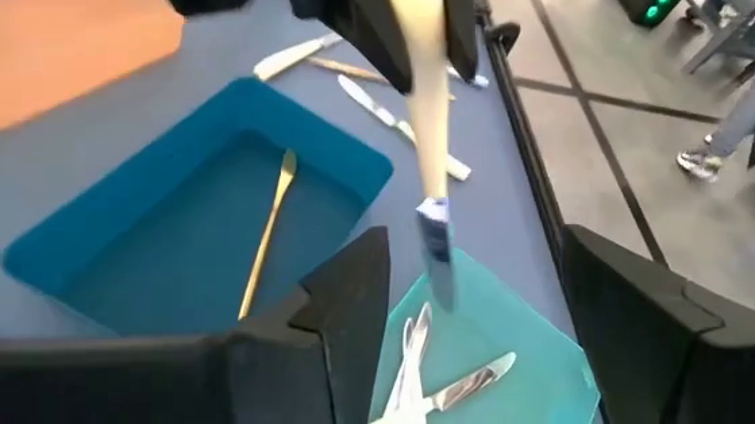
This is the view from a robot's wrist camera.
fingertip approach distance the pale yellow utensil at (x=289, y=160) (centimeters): 36.1
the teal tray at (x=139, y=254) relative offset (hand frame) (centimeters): left: 26.1 / down: 13.8 / forward: 23.3
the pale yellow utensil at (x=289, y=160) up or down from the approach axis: down
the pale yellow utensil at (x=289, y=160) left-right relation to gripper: left
